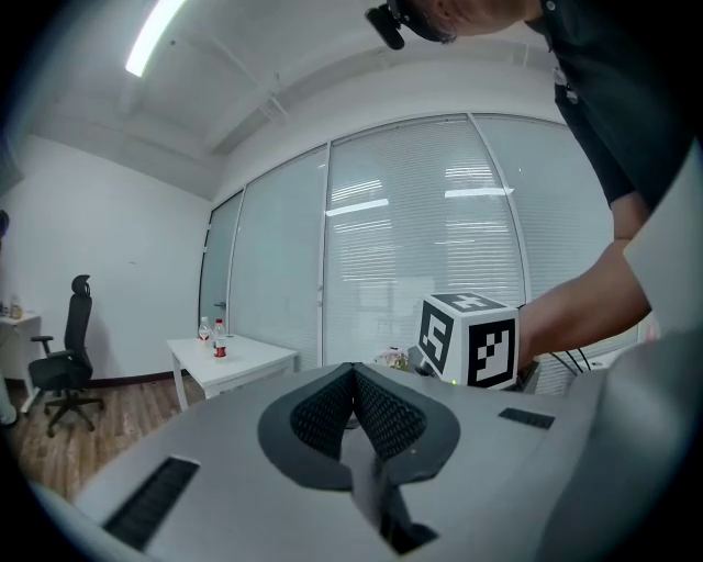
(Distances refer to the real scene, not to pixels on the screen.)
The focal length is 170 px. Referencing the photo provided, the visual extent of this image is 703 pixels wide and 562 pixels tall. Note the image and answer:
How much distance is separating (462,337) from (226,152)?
3.582 m

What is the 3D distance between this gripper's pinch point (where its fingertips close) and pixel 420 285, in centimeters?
75.9

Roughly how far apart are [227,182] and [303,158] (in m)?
1.416

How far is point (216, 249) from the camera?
165.0 cm

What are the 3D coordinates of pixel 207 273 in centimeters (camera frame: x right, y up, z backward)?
(-181.8, 12.6, -171.3)

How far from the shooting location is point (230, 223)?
1578mm

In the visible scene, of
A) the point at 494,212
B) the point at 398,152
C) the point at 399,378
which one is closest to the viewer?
the point at 399,378

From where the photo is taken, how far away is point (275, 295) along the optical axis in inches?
45.04

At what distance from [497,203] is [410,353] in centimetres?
88.1

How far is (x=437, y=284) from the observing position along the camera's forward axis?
75.7 cm

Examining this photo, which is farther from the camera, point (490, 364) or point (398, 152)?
point (398, 152)

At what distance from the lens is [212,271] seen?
64.41 inches

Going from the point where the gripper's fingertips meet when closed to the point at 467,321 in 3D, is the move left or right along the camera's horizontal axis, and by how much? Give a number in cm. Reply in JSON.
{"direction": "right", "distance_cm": 7.2}

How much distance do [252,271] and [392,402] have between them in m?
1.493

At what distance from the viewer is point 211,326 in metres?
1.558

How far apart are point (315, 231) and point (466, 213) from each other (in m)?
0.894

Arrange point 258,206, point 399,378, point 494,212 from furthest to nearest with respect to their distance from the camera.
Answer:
point 258,206 → point 494,212 → point 399,378

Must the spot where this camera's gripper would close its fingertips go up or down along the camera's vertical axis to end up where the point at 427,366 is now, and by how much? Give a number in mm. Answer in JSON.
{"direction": "down", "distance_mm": 29}

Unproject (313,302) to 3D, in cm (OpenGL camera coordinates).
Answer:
(-23.1, -11.5, -100.6)

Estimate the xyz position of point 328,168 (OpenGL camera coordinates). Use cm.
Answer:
(-16.3, 85.6, -107.9)

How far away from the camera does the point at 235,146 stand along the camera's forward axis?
75.16 inches

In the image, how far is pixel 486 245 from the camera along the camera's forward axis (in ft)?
2.207

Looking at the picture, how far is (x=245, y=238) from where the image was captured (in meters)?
1.377

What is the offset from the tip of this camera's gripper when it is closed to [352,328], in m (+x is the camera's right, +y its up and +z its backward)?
(-0.002, -0.197, -0.794)

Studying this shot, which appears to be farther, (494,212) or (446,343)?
(494,212)

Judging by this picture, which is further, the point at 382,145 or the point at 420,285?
the point at 382,145

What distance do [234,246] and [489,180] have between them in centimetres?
208.5
